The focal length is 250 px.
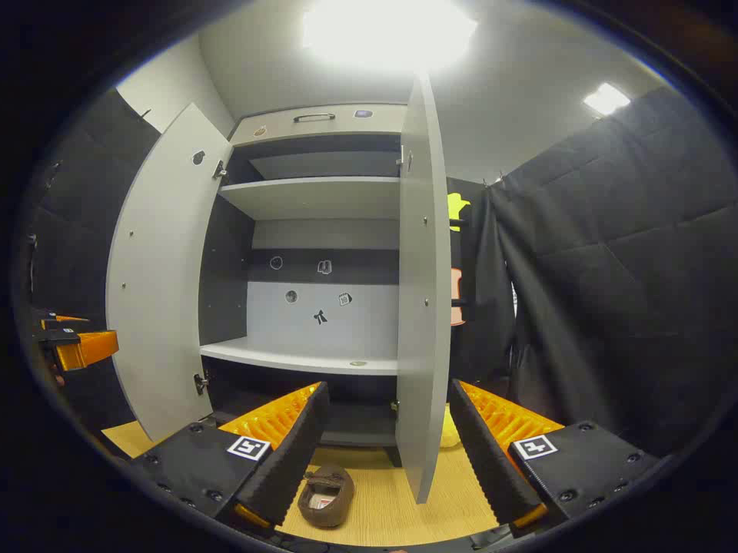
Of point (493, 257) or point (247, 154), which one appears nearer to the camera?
point (247, 154)

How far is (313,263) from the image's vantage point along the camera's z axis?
2.475 ft

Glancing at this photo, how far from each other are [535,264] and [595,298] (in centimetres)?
37.3

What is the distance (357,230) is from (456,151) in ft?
3.383

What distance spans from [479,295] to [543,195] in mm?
642

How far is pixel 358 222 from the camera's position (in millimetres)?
772

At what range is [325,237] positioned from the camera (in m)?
0.766

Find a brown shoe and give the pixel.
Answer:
(326, 495)

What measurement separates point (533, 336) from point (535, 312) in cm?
12.3

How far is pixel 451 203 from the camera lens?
49.90 inches

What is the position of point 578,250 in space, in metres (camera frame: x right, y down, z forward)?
(0.769, -0.120, 0.656)

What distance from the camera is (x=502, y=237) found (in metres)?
1.160

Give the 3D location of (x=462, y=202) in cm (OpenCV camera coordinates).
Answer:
(52.7, -48.8, 127.4)

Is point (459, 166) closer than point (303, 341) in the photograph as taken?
No

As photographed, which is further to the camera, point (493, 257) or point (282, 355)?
point (493, 257)

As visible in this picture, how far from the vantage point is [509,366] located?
988 millimetres

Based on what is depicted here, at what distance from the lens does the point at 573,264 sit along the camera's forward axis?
2.227 ft

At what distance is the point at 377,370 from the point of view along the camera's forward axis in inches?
16.75
